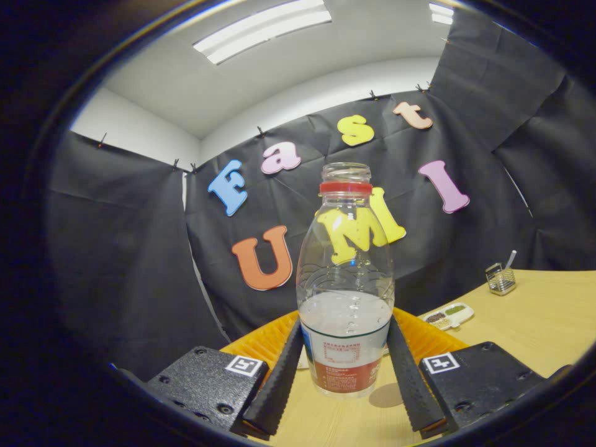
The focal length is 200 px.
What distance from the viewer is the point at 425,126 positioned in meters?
0.870

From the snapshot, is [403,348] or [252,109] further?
[252,109]

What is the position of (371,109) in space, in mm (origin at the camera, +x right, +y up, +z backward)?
(417, 847, -1045)

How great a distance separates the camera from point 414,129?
0.892 meters

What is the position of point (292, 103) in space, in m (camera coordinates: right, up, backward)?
(-0.109, 1.145, -1.427)

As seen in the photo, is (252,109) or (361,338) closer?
(361,338)

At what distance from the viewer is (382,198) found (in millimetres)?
848

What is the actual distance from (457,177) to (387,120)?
0.567m

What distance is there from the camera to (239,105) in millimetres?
1749

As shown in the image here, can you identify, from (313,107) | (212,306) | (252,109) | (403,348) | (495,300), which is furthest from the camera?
(252,109)

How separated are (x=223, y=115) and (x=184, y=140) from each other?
20.27 inches

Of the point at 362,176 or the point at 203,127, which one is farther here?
the point at 203,127

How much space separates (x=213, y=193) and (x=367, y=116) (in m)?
1.081

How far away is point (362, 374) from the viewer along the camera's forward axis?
93mm

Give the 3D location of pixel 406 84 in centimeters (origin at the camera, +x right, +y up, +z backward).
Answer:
(75.8, 130.5, -106.4)

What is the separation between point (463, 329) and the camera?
0.337 m

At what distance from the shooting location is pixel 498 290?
14.62 inches

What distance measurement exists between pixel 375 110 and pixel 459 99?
0.572 metres

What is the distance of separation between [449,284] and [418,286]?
14.8 cm

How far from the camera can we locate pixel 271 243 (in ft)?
3.126

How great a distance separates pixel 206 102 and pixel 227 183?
136.1 centimetres

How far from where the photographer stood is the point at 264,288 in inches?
35.19

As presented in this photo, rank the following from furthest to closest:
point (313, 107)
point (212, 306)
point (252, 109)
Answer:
1. point (252, 109)
2. point (313, 107)
3. point (212, 306)
